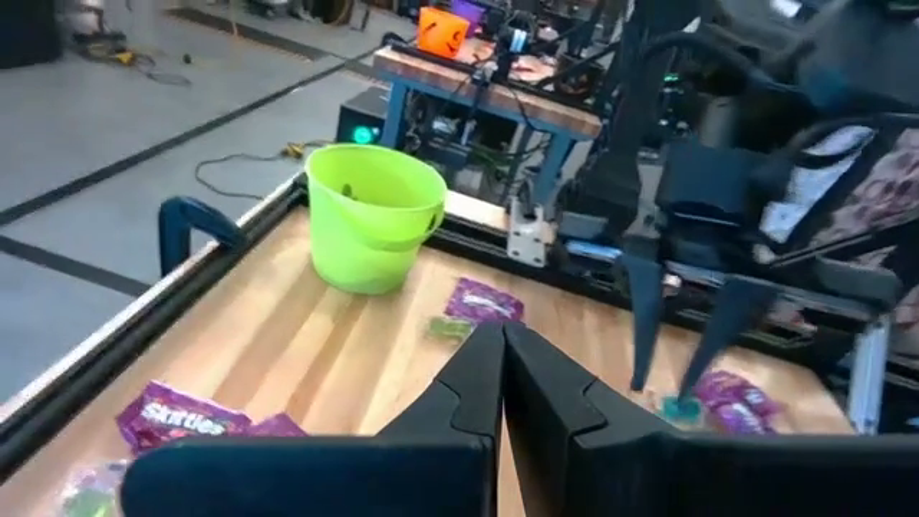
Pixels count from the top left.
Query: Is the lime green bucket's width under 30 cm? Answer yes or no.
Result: Yes.
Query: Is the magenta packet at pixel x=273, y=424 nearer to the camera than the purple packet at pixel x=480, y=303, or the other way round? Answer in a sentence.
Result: Comparing how far the purple packet at pixel x=480, y=303 and the magenta packet at pixel x=273, y=424 are from the camera, the nearer is the magenta packet.
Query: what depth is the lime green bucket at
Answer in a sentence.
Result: Relative to the camera, the lime green bucket sits at a depth of 56.1 cm.
